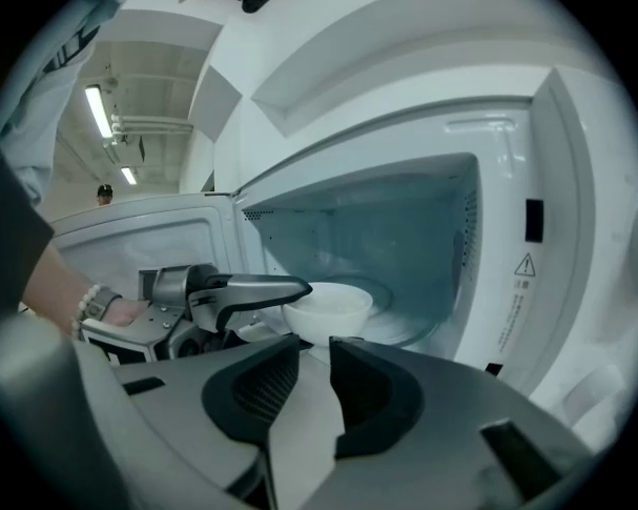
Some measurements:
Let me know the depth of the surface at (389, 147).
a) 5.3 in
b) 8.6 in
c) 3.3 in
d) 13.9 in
c
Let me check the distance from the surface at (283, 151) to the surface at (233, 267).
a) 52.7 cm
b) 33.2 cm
a
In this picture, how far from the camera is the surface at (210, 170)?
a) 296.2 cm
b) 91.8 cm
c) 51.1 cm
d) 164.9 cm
b
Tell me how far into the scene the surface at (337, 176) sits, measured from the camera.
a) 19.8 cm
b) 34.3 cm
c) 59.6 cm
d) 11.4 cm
d
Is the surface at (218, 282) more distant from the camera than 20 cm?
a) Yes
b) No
b
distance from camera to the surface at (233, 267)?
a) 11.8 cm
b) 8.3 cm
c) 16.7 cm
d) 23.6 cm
d
